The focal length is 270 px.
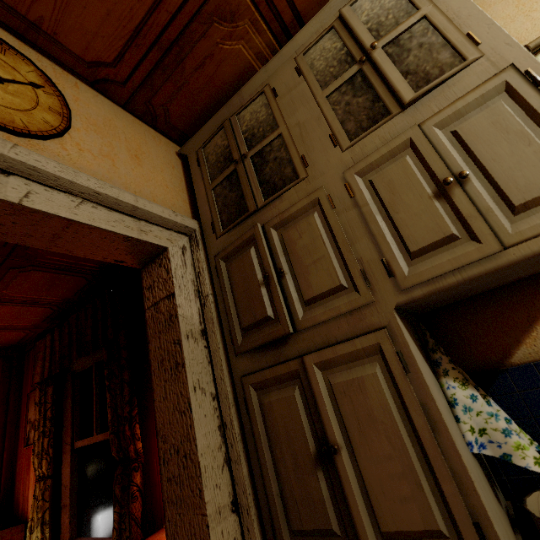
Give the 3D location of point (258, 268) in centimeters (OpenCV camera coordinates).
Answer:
(-5, -1, 111)

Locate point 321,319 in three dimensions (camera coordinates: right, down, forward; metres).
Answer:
(0.18, 0.17, 0.94)

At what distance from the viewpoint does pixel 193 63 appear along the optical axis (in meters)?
1.32

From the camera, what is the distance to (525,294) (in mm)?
1033

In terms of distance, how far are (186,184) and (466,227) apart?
1377mm

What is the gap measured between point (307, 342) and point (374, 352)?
0.75ft

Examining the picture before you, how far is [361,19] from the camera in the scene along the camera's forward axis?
3.51 ft

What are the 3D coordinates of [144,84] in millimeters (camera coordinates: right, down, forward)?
(-622, -919, 1340)

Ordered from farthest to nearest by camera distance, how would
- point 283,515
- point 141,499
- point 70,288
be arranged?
1. point 70,288
2. point 141,499
3. point 283,515

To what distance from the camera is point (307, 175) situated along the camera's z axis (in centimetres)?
109

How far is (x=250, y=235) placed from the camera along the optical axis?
3.80 ft

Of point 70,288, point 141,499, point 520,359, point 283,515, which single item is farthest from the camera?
point 70,288

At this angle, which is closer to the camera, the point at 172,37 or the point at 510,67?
the point at 510,67

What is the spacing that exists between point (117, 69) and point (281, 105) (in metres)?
0.78

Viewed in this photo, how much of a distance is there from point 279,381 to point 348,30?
142 centimetres

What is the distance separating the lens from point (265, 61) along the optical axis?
1393 mm

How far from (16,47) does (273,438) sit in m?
1.77

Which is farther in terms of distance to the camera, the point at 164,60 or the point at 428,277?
the point at 164,60

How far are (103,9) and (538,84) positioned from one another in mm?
1514

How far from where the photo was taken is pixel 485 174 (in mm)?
760

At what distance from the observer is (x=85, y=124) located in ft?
3.81

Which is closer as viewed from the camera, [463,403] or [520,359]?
[463,403]

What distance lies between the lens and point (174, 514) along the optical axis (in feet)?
3.04
